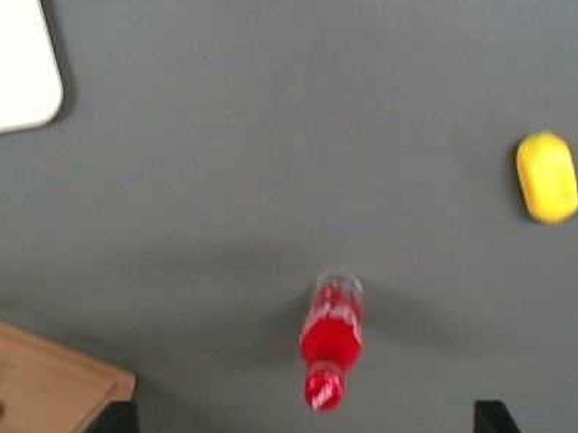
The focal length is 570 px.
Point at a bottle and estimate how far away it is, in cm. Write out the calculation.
Position in the image: (331, 342)
Edge pixels: (300, 341), (361, 341)
Span in the image = 361 − 300 = 61 px
Real span ≈ 5.2 cm
Distance from the camera = focal length × real span / span in the image = 570 × 5.2 / 61 = 48.6 cm
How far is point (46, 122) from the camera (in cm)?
55.9
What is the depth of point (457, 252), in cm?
56.8
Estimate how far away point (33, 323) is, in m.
0.616
